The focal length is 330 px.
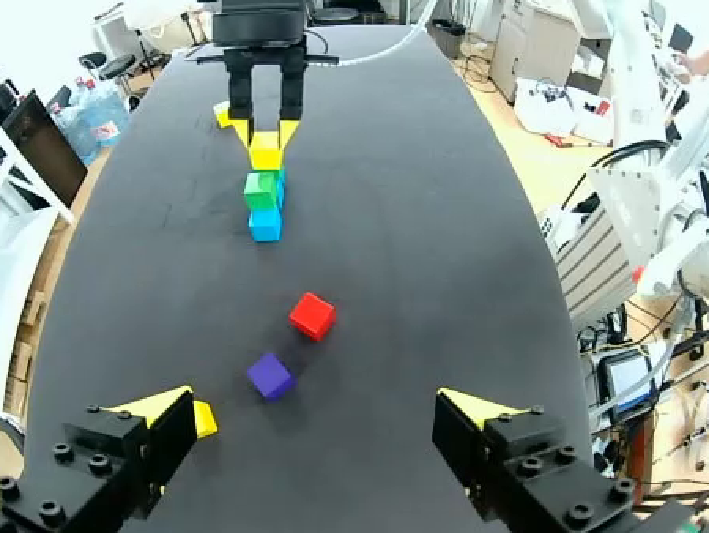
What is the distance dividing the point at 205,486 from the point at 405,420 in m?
0.199

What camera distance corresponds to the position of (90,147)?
1.537m

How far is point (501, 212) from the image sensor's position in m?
0.402

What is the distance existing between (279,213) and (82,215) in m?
0.348

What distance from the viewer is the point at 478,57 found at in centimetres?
224.8

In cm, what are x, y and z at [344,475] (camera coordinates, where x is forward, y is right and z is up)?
(25.3, -0.4, -18.4)

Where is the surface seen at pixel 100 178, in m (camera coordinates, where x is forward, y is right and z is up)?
(0.438, -0.436, 0.158)

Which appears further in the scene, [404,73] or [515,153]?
[515,153]

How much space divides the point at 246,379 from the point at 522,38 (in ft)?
7.191

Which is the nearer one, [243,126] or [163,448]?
[163,448]

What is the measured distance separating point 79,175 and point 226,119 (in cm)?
177.5

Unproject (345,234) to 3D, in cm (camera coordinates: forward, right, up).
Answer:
(38.0, -1.0, 3.7)

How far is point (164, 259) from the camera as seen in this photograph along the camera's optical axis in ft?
1.177

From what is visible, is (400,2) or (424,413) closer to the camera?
(424,413)

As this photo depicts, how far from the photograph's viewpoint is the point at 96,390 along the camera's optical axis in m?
0.271

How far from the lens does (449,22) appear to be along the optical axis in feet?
6.559

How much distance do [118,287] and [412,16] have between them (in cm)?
314.8

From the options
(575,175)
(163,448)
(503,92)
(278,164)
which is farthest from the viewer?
(503,92)

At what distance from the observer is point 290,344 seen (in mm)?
314

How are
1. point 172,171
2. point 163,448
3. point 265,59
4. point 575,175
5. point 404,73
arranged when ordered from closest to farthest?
point 163,448, point 265,59, point 172,171, point 404,73, point 575,175

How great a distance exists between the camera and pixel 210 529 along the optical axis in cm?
21.5

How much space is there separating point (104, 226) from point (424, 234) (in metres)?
0.447

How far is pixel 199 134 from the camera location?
480 mm
